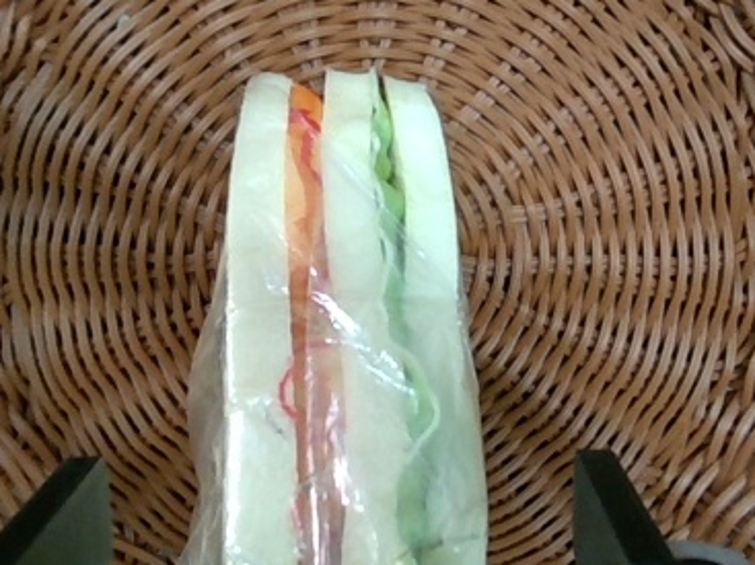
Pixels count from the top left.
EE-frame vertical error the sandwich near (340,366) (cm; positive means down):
-1.6
